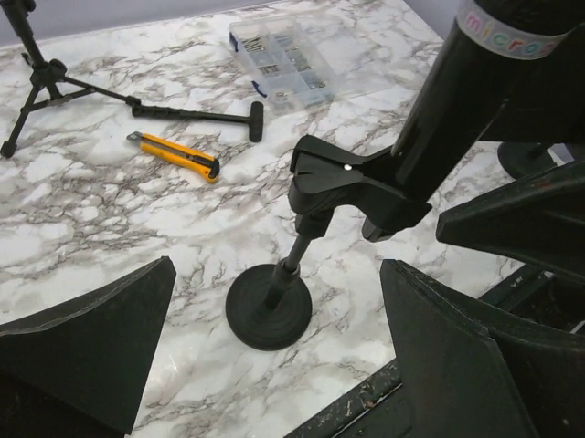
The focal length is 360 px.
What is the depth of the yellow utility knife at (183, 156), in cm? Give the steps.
Actual size ≈ 14.4 cm
Edges: (132, 133), (219, 172)
Apparent size = sqrt((219 - 132)^2 + (172 - 133)^2) = 95 px
Distance = focal length * actual size / apparent size = 360 * 14.4 / 95 = 54.6 cm
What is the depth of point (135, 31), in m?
0.645
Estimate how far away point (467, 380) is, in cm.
7.7
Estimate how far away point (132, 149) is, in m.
0.530
